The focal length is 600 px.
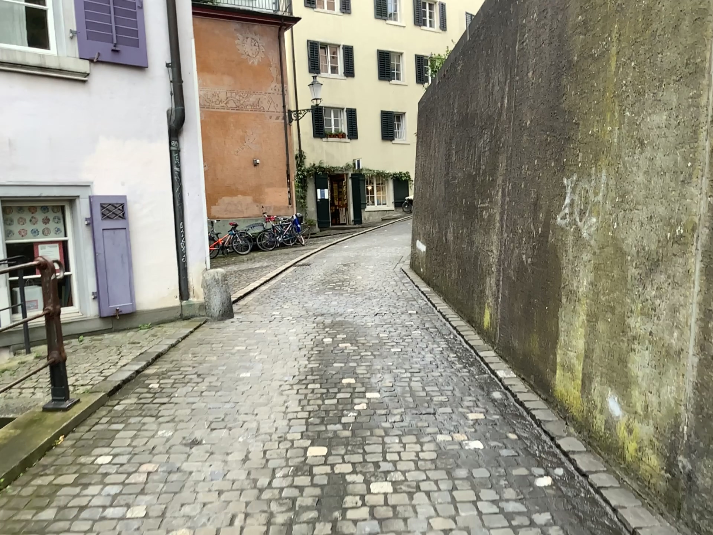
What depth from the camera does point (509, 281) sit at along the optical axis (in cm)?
453

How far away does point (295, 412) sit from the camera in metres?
3.84

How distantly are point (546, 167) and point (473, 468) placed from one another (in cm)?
200

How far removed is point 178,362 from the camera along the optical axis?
498cm

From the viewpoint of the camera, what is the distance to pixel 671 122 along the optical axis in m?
2.45

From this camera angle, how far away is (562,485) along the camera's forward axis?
109 inches

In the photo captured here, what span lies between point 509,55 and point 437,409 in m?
2.94

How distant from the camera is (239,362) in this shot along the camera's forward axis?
4.97 m

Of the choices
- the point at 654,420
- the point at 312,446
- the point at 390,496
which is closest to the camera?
the point at 654,420

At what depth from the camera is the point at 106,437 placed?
3479 millimetres

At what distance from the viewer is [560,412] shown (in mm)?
3539

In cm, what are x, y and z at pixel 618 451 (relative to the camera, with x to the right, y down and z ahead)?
(125, 86, 279)

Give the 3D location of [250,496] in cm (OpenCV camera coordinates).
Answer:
(-47, 107, 279)

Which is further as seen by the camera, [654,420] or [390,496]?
[390,496]

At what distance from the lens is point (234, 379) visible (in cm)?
454

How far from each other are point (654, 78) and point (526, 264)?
177cm

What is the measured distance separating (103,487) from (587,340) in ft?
8.43

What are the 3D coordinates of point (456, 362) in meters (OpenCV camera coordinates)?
(0.86, 0.76, 4.80)

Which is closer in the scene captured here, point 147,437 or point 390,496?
point 390,496

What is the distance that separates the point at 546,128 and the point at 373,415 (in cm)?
218

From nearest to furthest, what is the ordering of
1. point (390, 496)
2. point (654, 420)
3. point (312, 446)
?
point (654, 420)
point (390, 496)
point (312, 446)

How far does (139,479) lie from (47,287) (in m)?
1.44
